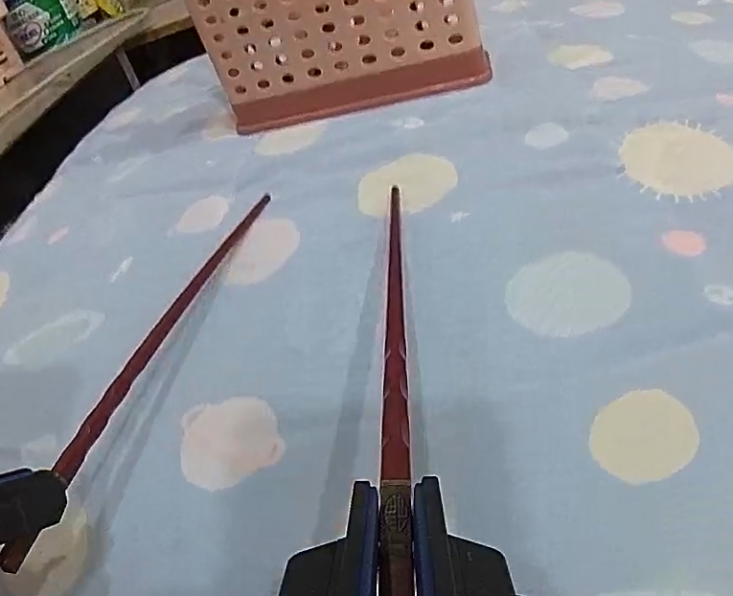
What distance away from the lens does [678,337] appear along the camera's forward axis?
18.9cm

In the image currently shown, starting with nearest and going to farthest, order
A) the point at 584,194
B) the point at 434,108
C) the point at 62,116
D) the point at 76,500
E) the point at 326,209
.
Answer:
the point at 76,500 → the point at 584,194 → the point at 326,209 → the point at 434,108 → the point at 62,116

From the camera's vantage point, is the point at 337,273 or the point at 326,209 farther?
the point at 326,209

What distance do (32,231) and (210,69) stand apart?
26.2 centimetres

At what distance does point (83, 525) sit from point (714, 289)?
0.864 feet

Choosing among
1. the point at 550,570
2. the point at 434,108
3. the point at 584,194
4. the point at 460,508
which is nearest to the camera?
the point at 550,570

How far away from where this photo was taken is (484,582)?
81 millimetres

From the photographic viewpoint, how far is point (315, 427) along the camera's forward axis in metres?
0.209

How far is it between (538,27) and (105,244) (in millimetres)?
360

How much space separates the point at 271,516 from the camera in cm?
18.7

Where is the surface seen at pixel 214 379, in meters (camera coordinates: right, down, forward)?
(-0.064, 0.033, 0.242)

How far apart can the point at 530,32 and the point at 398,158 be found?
0.650ft

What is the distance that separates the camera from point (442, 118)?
1.126ft

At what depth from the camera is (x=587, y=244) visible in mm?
235

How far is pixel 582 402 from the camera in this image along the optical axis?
0.184 m

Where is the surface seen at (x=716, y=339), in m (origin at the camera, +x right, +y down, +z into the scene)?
(0.122, 0.012, 0.182)

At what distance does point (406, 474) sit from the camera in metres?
0.131

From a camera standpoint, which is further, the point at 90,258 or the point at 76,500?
the point at 90,258

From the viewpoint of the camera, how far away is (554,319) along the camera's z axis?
0.213 meters

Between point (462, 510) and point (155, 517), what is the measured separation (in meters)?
0.113

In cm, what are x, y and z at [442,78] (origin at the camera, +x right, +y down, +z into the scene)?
(4.8, -14.6, 37.3)

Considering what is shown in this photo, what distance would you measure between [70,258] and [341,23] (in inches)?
9.24

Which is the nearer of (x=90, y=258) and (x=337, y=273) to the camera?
(x=337, y=273)
